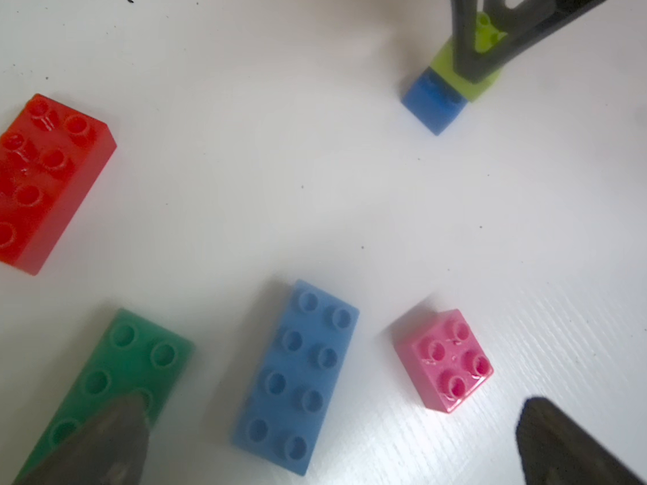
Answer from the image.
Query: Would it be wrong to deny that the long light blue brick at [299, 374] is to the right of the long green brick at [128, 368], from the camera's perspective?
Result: yes
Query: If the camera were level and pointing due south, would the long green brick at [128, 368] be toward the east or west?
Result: east
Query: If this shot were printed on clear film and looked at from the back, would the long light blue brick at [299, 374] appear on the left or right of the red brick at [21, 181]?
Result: left
